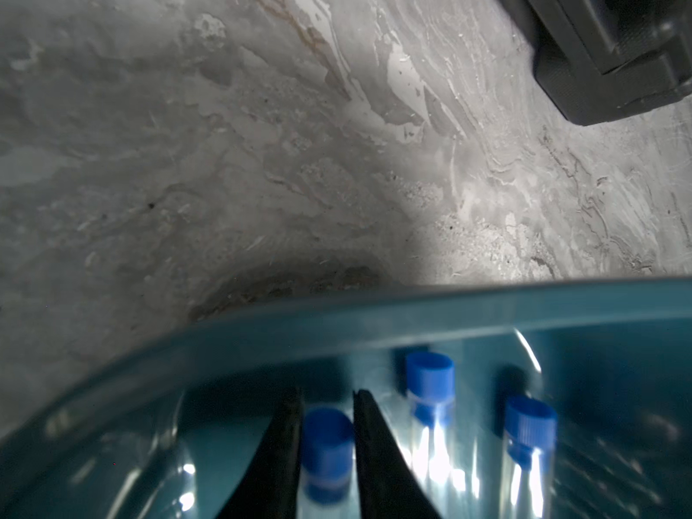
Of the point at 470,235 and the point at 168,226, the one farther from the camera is the point at 470,235.
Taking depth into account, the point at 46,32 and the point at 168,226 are 5.4 centimeters apart.
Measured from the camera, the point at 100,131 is 7.6 centimeters away.
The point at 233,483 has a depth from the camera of 9.7 centimeters.
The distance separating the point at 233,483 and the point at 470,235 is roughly 15.1 centimeters.
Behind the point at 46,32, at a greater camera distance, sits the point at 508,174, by 11.6 centimeters.
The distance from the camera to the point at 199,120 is 8.9 centimeters.
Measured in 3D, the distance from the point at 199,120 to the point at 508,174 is 17.6 centimeters.
